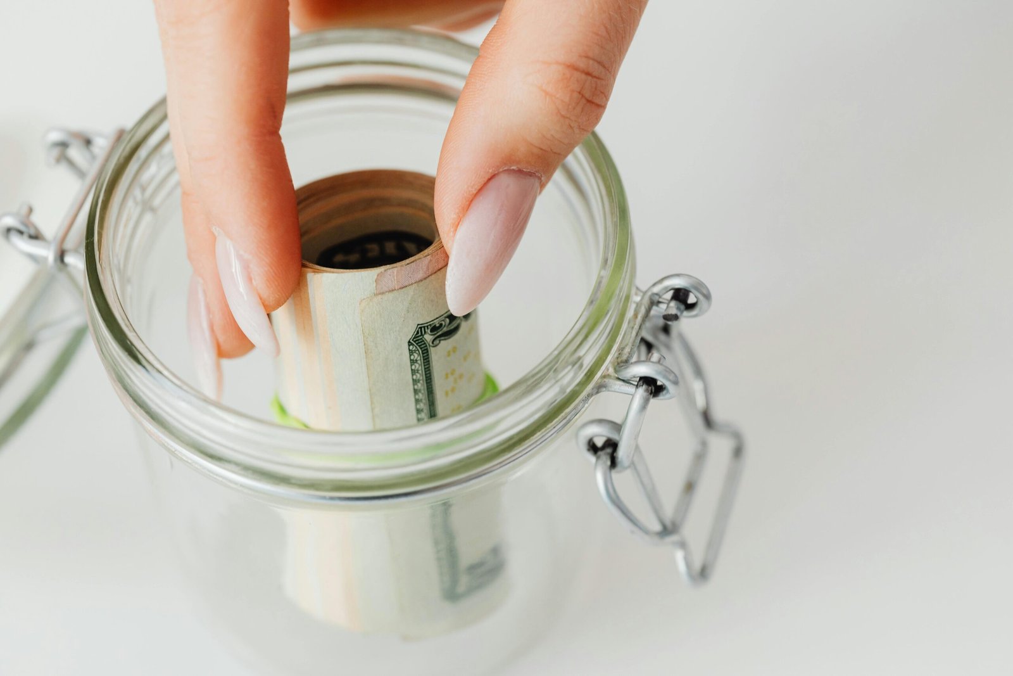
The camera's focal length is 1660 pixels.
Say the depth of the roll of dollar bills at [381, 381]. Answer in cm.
24.6 cm from the camera.
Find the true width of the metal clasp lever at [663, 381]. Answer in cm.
About 2.5 cm.
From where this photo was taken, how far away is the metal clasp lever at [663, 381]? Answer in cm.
It's roughly 24.7 cm from the lens.
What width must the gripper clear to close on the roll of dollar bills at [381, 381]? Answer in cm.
I'd put it at 3.1 cm.
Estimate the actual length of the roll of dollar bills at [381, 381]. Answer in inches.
Roughly 2.8 in at its longest.
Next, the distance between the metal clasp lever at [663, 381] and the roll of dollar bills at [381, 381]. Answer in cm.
Roughly 4.2 cm.
